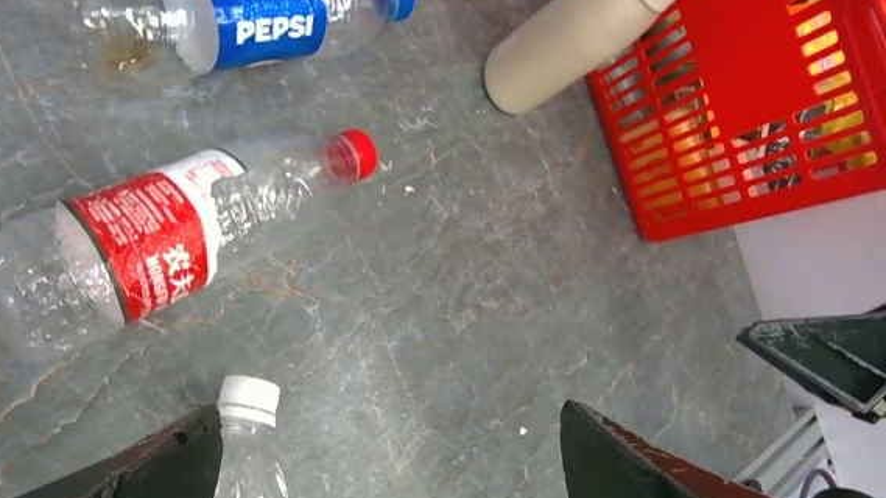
- the red label located at (144, 224) span across: 1.8 inches.
- estimated 3D distance, the blue logo located at (271, 16) to the red label located at (144, 224): 6.1 inches.
- nearer to lens (the red label located at (144, 224) / the red cap located at (351, 148)): The red label.
- dist the red cap located at (351, 148) to the bottle located at (87, 265): 6.9 inches.
